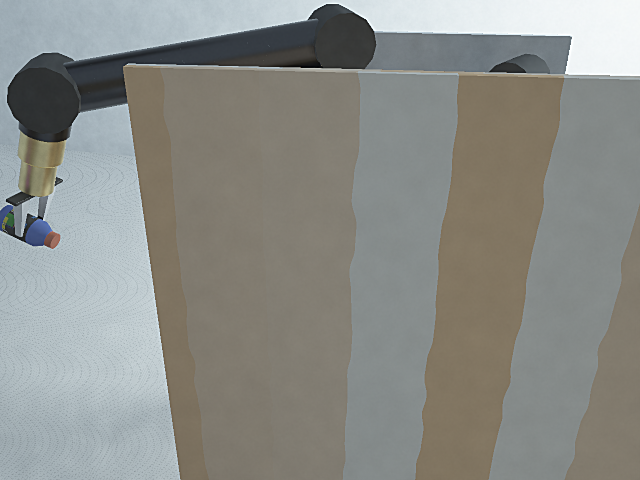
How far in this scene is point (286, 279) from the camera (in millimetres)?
913

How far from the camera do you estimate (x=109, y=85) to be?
1.002 metres

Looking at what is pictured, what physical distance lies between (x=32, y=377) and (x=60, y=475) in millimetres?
557

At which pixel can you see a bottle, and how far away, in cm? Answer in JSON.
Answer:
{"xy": [31, 229], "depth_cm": 112.5}

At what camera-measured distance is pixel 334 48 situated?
105.1cm

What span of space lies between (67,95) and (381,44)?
1.021 m

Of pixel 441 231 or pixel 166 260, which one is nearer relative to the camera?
pixel 441 231

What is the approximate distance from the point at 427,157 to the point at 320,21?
385mm

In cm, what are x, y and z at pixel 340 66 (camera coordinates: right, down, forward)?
(3.5, -29.6, 106.7)

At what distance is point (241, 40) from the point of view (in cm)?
103.7

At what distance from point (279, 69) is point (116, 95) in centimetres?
36.7

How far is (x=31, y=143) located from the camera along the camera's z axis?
40.50 inches

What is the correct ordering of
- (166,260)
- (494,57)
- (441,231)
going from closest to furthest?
(441,231) < (166,260) < (494,57)

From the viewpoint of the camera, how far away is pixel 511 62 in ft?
4.352

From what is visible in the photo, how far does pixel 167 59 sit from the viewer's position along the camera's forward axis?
3.329 ft

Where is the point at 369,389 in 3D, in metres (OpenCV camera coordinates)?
(0.079, 0.239, 0.997)

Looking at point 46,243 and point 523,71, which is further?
point 523,71

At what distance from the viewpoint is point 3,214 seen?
1.130 m
